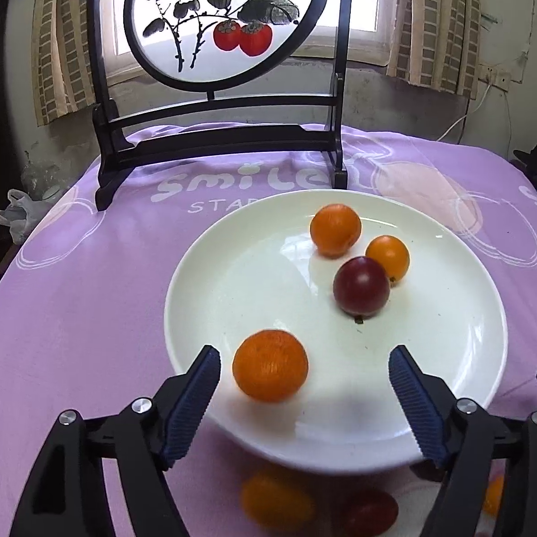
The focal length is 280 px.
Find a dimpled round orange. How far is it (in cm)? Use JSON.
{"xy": [270, 365], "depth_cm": 14.3}
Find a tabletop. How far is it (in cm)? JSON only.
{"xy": [81, 298], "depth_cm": 20.4}
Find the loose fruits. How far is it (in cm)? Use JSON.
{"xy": [278, 502], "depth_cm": 10.3}
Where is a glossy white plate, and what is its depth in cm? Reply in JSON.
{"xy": [217, 271], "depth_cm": 22.4}
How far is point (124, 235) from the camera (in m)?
0.26
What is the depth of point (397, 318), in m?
0.20
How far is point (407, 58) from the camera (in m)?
0.61
